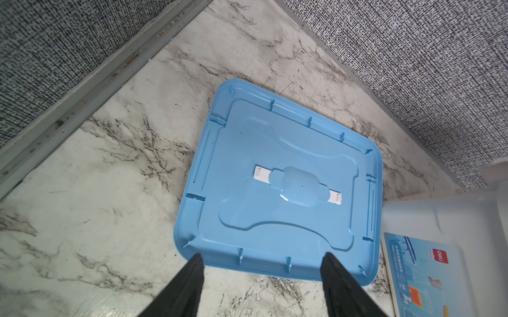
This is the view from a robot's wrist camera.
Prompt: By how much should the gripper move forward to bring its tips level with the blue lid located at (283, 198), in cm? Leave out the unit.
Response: 16.2

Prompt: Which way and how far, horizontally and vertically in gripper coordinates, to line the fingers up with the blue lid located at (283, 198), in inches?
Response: right 1.4 and down 3.3

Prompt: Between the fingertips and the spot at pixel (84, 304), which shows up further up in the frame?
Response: the fingertips

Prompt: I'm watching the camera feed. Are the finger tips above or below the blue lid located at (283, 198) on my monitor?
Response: below

